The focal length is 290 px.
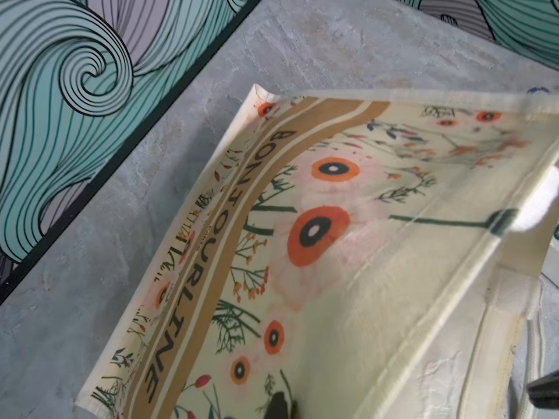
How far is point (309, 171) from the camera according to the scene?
7.13 inches

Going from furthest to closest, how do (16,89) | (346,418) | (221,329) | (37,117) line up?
1. (37,117)
2. (16,89)
3. (221,329)
4. (346,418)

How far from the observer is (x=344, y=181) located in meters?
0.161

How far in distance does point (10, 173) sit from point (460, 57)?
2.257 feet

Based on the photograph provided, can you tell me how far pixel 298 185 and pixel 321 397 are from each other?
4.48 inches

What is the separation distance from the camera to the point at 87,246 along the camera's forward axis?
452 mm

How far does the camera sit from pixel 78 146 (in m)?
0.475

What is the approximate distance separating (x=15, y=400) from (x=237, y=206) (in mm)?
431

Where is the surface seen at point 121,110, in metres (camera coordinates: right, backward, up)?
(-0.249, -0.502, 0.146)

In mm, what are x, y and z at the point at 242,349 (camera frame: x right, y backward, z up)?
(-18, -144, -66)

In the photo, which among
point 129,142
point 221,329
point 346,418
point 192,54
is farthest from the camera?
point 192,54

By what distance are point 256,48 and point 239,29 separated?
0.173ft

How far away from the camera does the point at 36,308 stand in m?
0.431

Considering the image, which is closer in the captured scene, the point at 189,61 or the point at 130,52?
the point at 130,52

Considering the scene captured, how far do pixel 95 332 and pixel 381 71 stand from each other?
0.568m

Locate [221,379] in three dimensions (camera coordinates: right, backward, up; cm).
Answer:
(-2.9, -14.7, -8.1)

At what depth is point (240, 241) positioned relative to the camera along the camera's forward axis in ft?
0.617

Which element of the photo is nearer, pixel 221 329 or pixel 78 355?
pixel 221 329

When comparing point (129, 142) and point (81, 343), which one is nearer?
point (81, 343)

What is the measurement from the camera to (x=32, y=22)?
0.372 metres

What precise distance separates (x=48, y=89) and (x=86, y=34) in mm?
83

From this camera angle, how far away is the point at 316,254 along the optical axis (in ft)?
0.433

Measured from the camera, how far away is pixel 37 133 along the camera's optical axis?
42.4 centimetres
